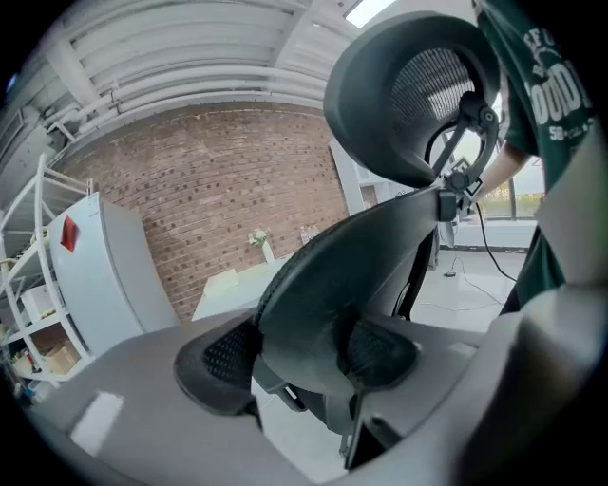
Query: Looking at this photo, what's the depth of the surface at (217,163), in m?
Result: ~1.13 metres
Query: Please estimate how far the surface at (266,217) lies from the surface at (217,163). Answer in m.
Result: ~0.70 metres
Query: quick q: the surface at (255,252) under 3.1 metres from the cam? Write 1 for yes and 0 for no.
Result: 1
